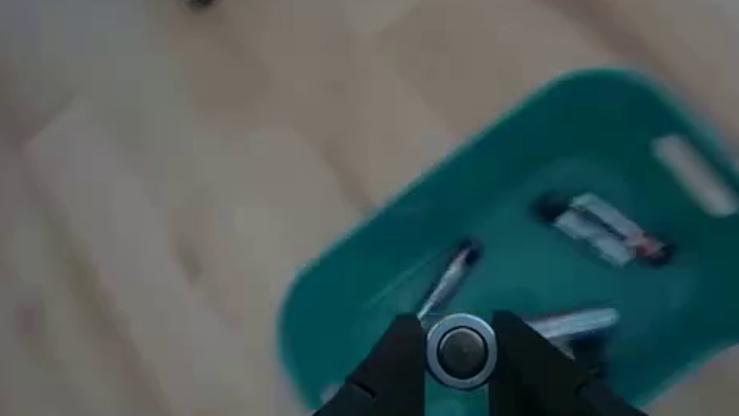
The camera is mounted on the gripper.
In three-dimensional space, how far apart are the point at 630,81 and the point at 159,87? No need to be exact. Write numbers in words.
two hundred twenty-six millimetres
Please compare the point at 720,151 and the point at 261,331 and say which is nearer to the camera.
the point at 720,151
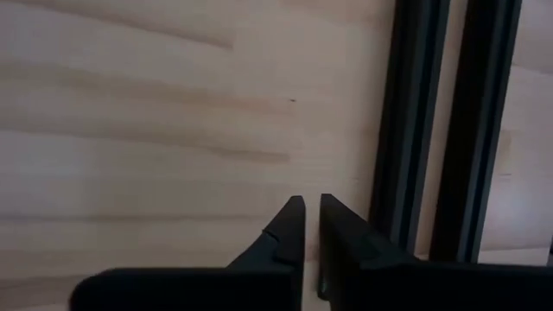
In three-dimensional space, how far apart are the point at 145,36 and the point at 153,211? No need to be exact. Write numbers in words.
eighty-two millimetres
